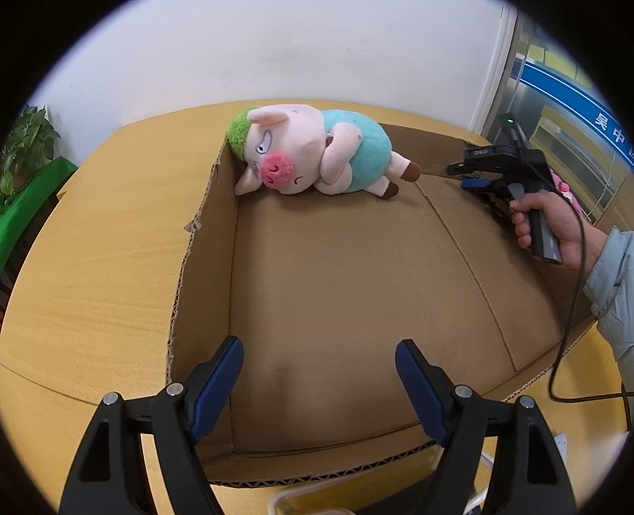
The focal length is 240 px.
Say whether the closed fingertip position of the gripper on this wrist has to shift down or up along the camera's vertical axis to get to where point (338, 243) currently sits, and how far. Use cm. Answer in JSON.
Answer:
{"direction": "up", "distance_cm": 6.6}

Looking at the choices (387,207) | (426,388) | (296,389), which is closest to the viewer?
(426,388)

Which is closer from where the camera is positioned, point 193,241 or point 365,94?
point 193,241

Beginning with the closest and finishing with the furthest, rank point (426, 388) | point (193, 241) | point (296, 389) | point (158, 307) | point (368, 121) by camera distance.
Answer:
point (426, 388)
point (193, 241)
point (296, 389)
point (158, 307)
point (368, 121)

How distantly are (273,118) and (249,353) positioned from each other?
19.9cm

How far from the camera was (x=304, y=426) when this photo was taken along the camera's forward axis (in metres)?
0.14

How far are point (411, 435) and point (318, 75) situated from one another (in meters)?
0.81

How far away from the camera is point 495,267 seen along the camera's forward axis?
249 millimetres

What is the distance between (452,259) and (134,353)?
33.4 cm

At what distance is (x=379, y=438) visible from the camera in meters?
0.13

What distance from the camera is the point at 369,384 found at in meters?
0.16

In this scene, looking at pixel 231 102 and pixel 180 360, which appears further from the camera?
pixel 231 102

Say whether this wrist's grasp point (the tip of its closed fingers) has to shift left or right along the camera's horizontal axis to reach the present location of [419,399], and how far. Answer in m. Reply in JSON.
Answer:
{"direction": "right", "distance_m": 0.040}

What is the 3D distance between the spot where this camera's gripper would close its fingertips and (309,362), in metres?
0.05

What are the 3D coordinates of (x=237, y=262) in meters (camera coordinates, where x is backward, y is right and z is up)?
(-0.213, -0.074, 0.011)

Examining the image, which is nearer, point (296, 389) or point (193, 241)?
point (193, 241)

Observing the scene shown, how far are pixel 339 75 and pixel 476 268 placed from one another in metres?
0.68

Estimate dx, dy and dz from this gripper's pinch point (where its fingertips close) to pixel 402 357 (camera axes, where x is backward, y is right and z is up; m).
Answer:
(0.025, 0.040, -0.004)

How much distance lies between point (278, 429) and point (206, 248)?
13.0cm

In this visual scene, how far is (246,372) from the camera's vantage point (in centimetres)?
15.9

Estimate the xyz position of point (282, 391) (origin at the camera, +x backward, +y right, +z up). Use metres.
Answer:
(-0.155, -0.025, -0.082)

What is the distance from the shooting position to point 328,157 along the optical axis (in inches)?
8.40

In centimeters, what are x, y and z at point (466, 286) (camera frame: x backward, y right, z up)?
(-22.6, 15.9, -1.3)

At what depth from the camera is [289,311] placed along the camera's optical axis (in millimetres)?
191

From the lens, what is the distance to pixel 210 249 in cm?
15.3

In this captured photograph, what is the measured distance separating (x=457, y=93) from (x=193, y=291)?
993 mm

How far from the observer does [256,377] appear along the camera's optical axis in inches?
6.22
